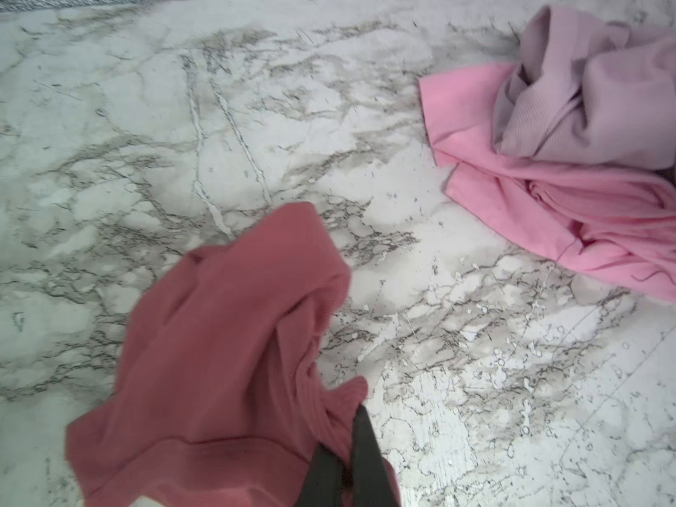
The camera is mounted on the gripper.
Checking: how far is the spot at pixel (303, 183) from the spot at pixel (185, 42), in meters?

Approximately 0.216 meters

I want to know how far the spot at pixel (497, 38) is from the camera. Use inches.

Approximately 13.1 inches

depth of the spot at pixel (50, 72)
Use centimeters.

Approximately 31.0 centimeters

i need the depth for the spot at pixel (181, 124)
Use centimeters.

Approximately 29.2 centimeters

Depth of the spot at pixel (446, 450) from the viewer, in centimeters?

Approximately 20.6 centimeters

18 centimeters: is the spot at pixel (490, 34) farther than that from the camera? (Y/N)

Y

